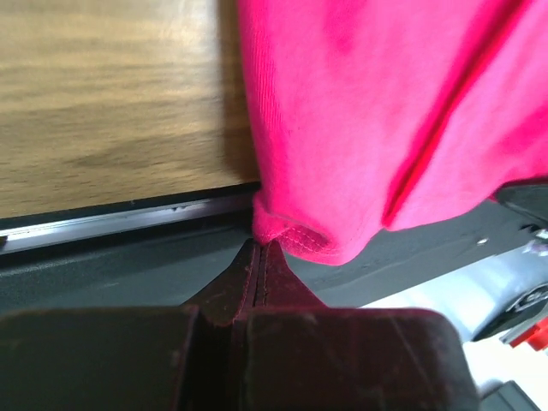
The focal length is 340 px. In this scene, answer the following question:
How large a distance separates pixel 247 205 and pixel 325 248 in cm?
4.0

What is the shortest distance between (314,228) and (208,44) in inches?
3.02

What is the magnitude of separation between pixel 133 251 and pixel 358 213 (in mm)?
95

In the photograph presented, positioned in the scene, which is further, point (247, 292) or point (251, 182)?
point (251, 182)

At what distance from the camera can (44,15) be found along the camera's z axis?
71mm

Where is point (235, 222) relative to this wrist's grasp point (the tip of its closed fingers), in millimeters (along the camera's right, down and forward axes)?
(-12, -11, -8)

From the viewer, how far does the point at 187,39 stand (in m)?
0.087

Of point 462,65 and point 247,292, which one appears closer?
point 247,292

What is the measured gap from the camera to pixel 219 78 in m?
0.098

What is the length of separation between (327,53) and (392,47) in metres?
0.026

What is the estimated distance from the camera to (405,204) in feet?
0.541

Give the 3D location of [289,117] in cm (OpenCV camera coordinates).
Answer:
(0.4, -3.0, 10.7)

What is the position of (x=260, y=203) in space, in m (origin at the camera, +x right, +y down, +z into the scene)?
(-0.006, -0.003, 0.126)

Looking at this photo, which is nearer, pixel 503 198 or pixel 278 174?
pixel 278 174

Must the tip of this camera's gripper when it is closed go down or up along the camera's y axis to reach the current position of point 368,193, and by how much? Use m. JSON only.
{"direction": "up", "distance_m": 0.024}

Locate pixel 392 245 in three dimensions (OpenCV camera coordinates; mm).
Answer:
(78, 23, 224)

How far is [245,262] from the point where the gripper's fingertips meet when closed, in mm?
38

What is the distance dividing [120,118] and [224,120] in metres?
0.031

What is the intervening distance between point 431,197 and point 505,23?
8.1 cm

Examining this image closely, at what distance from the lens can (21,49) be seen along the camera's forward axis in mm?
73

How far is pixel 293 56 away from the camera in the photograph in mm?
96

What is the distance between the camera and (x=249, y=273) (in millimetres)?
102

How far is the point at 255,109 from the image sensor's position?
10.2 centimetres

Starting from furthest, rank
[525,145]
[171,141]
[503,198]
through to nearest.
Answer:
[503,198] > [525,145] > [171,141]

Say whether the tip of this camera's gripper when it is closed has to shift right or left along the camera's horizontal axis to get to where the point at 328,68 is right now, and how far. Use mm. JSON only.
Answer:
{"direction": "right", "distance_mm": 22}

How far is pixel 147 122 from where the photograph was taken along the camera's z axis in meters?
0.097

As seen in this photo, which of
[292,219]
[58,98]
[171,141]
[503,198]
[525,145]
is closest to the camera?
[58,98]
